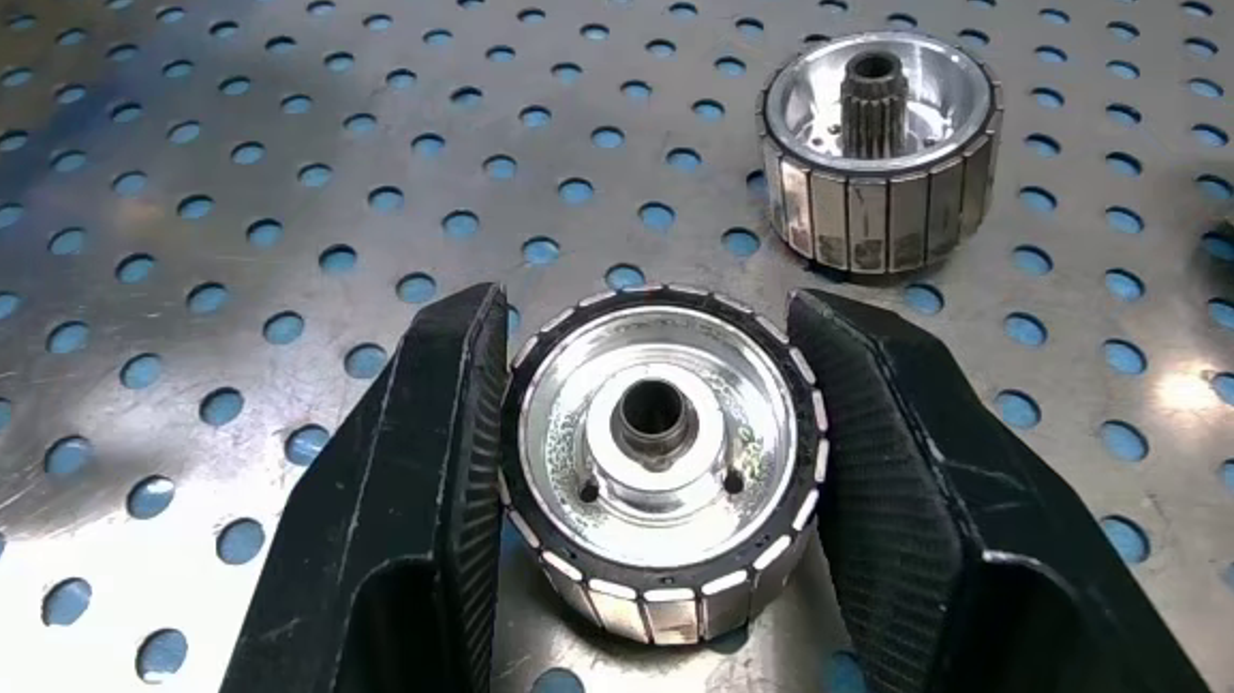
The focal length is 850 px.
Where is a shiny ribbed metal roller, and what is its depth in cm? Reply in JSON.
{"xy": [880, 125], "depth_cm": 12.8}
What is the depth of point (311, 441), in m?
0.12
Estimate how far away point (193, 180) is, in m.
0.16
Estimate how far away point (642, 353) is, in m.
0.10
